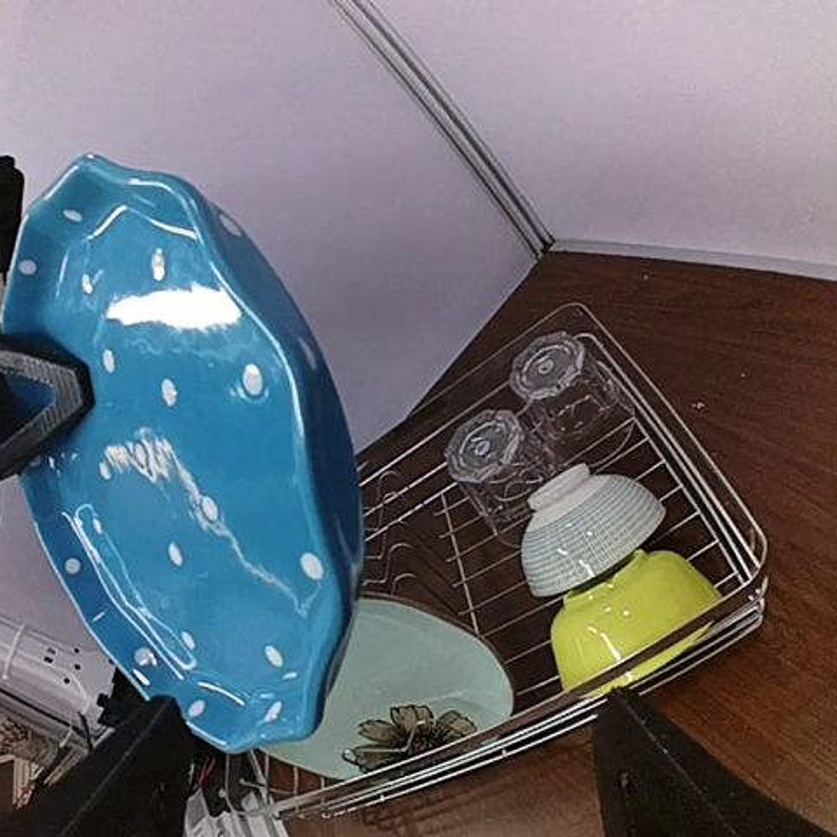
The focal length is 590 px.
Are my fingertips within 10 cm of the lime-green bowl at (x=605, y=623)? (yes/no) no
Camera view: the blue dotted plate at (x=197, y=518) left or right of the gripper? left
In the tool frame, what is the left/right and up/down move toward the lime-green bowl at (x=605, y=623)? 11.8 cm to the right, 13.2 cm down
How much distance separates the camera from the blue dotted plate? 17.3 cm
